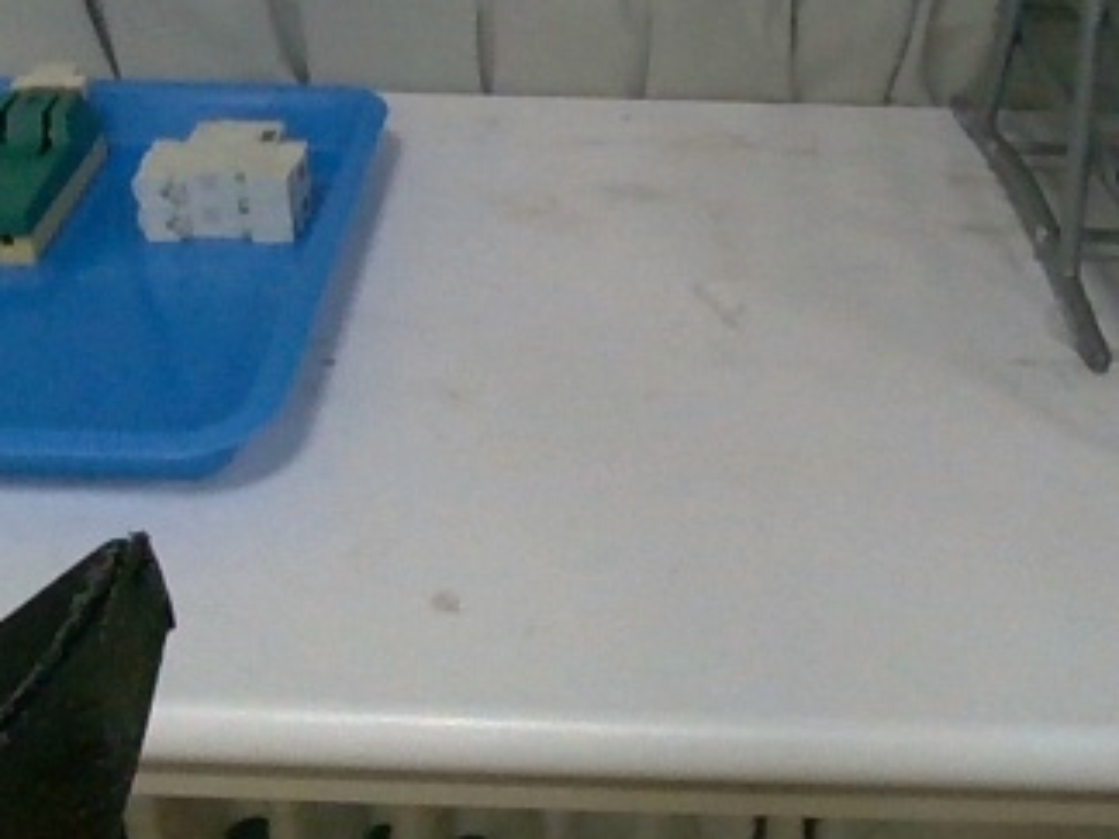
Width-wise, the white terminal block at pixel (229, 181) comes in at 8 centimetres.
